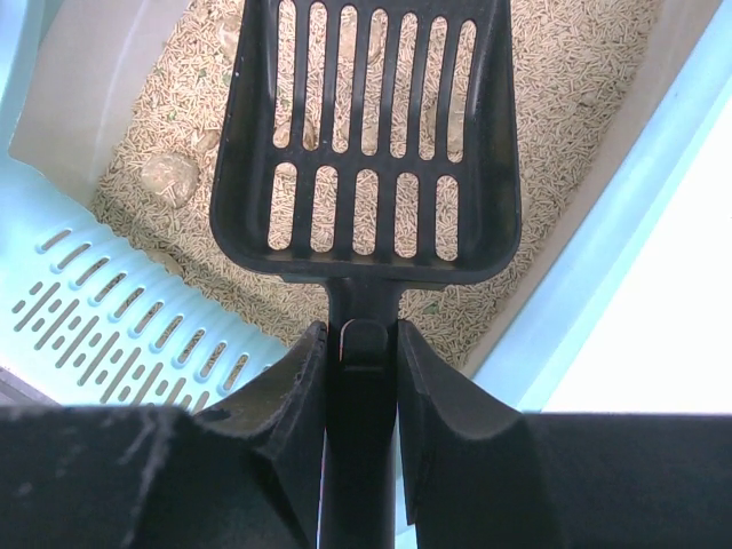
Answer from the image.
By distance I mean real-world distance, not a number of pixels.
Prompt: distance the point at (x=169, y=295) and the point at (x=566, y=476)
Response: 22.9 cm

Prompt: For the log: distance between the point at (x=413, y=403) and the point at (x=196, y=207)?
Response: 26.4 cm

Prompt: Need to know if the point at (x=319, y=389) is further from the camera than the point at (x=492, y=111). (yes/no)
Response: no

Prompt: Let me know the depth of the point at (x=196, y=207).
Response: 30.7 cm

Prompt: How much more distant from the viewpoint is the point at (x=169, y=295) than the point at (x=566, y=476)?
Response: 19.7 cm

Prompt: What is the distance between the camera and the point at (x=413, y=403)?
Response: 8.9 cm

